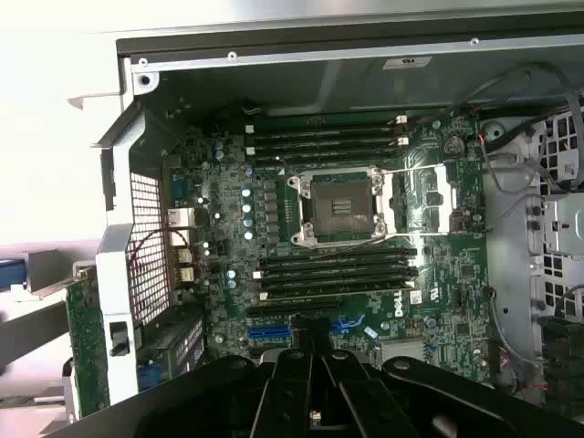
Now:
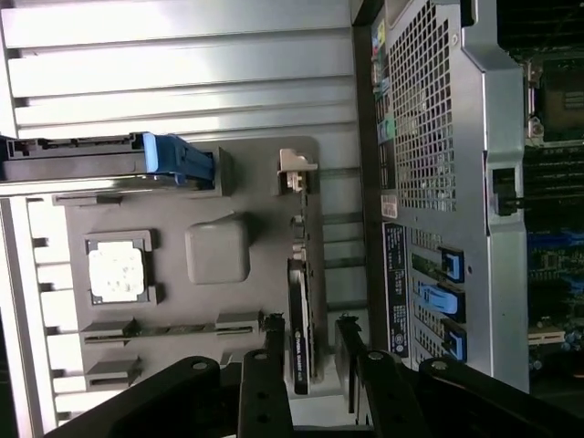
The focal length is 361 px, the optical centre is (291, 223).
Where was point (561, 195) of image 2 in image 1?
[336, 288]
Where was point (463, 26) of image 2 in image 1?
[107, 209]
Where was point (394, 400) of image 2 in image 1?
on the gripper
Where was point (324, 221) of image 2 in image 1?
hidden
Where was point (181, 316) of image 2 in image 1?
[18, 388]
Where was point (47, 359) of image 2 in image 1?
out of view
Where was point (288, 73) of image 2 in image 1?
hidden
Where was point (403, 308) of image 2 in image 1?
hidden
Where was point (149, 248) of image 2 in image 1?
out of view
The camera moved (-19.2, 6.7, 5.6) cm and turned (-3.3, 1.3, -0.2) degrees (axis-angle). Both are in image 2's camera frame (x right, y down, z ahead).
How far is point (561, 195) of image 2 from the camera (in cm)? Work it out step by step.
Match in image 1: (336, 288)
Lens distortion: small
Without the rotation = (336, 288) rotated by (3.3, -1.3, 0.2) degrees = (327, 267)
Disparity in x = 327 − 561 = -234 px
Pixels from centre = 327 − 291 = 36 px
Depth = (focal length × move right − pixels from centre × move ahead) ÷ disparity = (361 × (-19.2) − 36 × 5.6) ÷ (-234) = (-6931.2 − 201.6) ÷ (-234) = -7132.8 ÷ (-234) = 30.5 cm
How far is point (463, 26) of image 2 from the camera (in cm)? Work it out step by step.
Match in image 1: (107, 209)
Lens distortion: small
Without the rotation = (107, 209) rotated by (3.3, -1.3, 0.2) degrees = (96, 187)
Disparity in x = 96 − 463 = -367 px
Pixels from centre = 96 − 291 = -195 px
Depth = (focal length × move right − pixels from centre × move ahead) ÷ disparity = (361 × (-19.2) − (-195) × 5.6) ÷ (-367) = (-6931.2 − (-1092)) ÷ (-367) = -5839.2 ÷ (-367) = 15.9 cm
